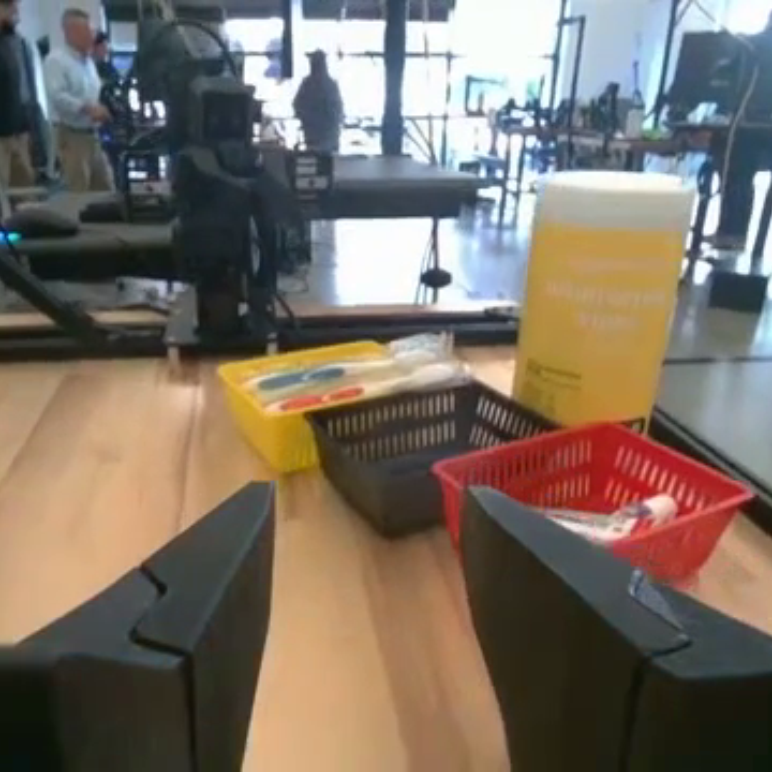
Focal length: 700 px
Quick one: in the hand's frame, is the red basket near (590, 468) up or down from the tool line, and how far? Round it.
down: 16cm
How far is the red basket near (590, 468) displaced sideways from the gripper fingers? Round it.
right: 18cm
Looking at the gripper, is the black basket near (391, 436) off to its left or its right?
right
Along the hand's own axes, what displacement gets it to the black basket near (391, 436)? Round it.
right: 5cm, down: 16cm, forward: 39cm
